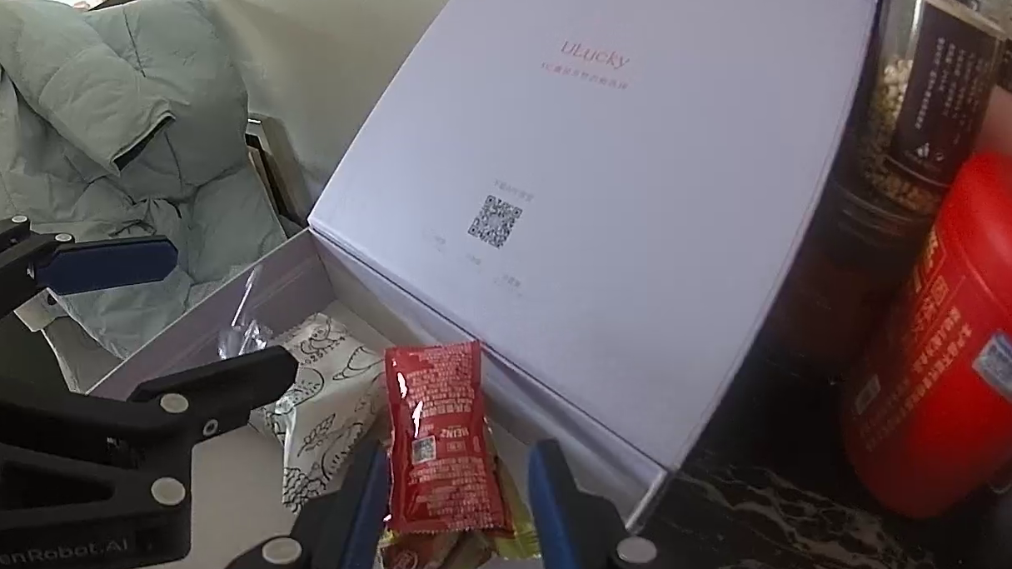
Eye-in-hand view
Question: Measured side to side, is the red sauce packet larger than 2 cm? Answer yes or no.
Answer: Yes.

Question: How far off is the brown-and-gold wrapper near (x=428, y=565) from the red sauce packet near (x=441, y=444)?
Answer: 4.4 cm.

